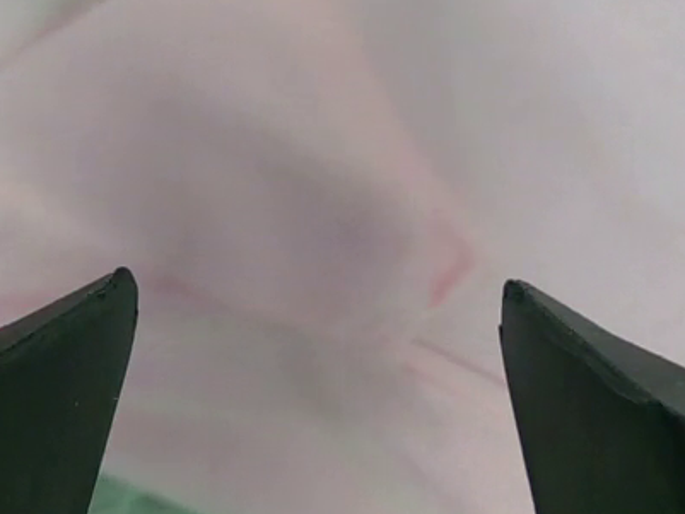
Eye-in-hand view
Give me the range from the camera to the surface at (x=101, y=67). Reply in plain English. Seen from the camera, the surface at (x=101, y=67) lies at a depth of 20.9 centimeters.
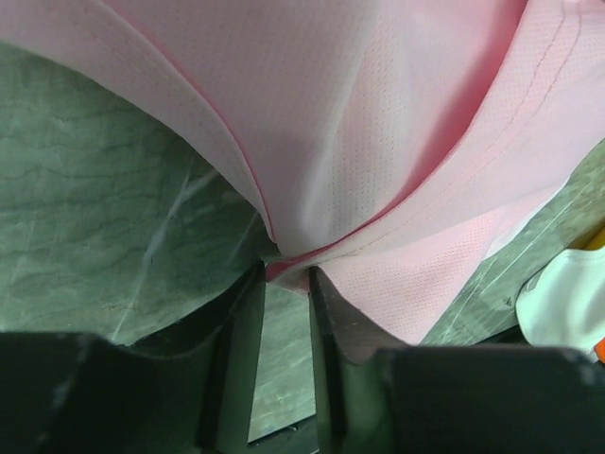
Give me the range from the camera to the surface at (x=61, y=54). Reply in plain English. Seen from the camera, the surface at (x=61, y=54) lies at a depth of 6.8 centimeters.
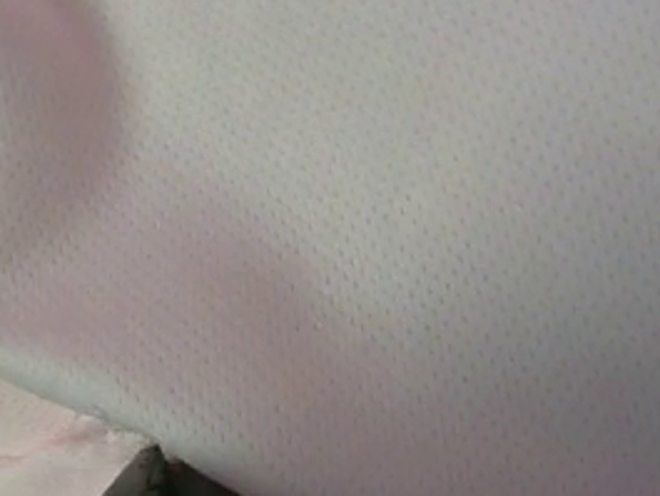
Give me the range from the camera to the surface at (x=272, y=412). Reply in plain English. Seen from the camera, the surface at (x=272, y=412) lies at a depth of 12.1 centimeters.
